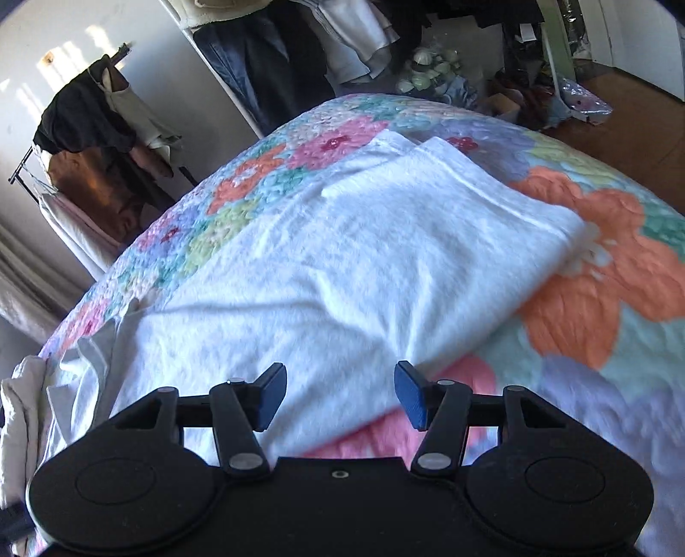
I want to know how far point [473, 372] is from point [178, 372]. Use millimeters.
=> ~249 millimeters
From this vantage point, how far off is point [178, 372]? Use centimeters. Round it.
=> 27 centimeters from the camera.
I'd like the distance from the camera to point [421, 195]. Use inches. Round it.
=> The camera is 10 inches from point [421, 195].
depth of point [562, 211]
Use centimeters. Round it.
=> 15 centimeters or so.
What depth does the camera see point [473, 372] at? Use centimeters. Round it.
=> 15 centimeters, roughly.
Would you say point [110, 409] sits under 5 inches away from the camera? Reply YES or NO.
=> NO
